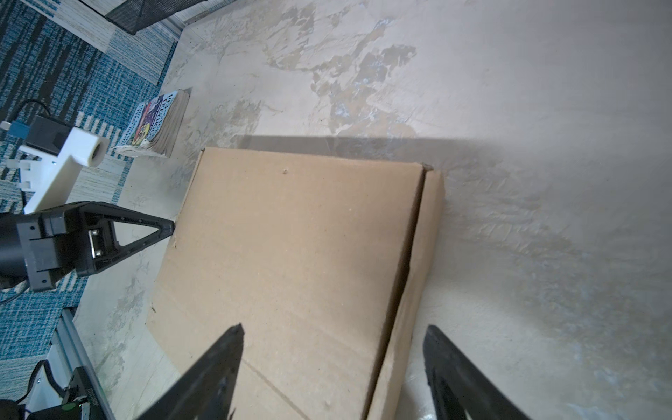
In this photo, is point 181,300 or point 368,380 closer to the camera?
point 368,380

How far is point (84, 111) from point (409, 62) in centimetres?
72.7

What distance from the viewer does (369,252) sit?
0.502 ft

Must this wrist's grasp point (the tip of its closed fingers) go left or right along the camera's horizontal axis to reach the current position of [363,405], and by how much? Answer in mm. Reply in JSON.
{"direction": "right", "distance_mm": 19}

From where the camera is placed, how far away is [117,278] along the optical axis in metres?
0.457

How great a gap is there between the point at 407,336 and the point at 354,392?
0.149ft

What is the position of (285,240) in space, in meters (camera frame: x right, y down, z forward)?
(-0.038, 0.026, 0.192)

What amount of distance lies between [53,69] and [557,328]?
88.1 cm

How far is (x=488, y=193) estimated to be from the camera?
0.567ft

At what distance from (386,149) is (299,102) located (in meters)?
0.144

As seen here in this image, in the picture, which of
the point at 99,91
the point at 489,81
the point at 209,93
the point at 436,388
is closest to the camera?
the point at 436,388

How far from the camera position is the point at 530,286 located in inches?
5.88

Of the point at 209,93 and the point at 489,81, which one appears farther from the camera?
the point at 209,93

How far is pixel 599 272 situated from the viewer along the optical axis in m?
0.136

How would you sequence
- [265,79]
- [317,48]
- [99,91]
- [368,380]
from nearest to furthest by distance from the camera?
[368,380] → [317,48] → [265,79] → [99,91]

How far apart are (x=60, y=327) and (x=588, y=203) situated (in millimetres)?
934

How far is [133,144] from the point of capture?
1.635 ft

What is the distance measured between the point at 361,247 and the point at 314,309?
0.052 m

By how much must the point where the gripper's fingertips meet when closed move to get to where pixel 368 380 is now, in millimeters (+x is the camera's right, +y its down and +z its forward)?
(22, 43, 42)

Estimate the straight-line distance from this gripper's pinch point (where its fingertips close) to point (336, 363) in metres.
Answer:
0.067

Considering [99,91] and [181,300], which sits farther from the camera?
[99,91]

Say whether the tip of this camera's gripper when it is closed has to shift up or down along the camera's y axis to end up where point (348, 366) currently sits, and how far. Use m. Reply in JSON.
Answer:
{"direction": "down", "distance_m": 0.040}

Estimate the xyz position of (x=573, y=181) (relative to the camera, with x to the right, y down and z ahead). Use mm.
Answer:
(154, -15, 150)

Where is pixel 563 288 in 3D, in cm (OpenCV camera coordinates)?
(13.8, 4.6, 14.2)

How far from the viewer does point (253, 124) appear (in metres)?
0.344

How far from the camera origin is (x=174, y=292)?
0.257m

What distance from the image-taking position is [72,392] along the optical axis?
16.39 inches
